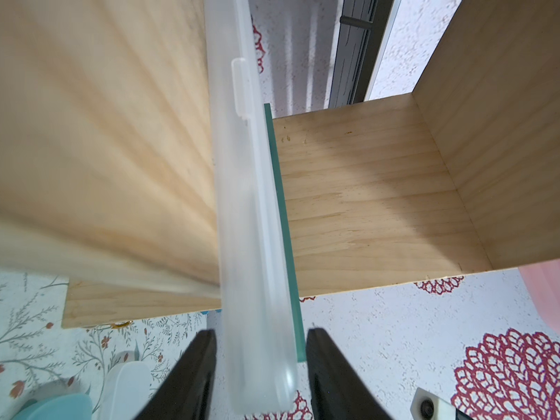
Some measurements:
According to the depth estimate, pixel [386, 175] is 24.6 cm from the camera.
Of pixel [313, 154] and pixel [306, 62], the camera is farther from pixel [306, 62].
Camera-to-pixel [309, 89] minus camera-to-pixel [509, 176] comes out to 23.1 cm.
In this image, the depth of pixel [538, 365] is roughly 57.8 cm.
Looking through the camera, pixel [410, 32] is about 37.3 cm away.
